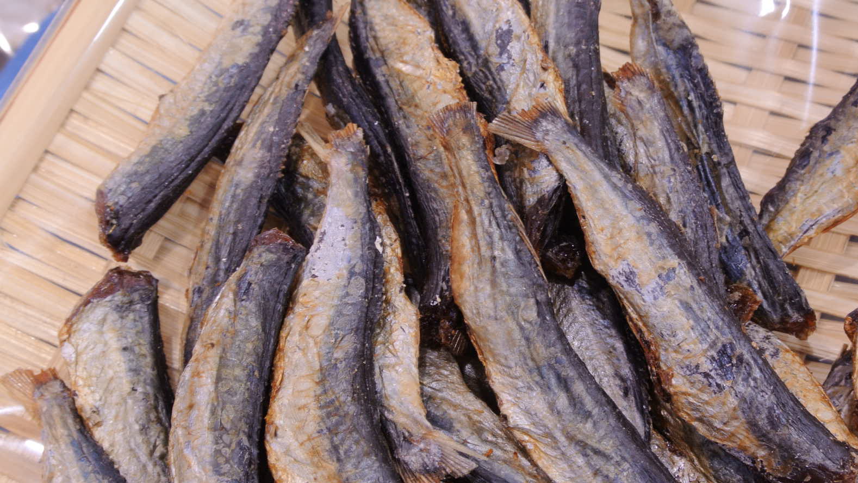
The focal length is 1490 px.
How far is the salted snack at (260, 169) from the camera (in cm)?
43.0
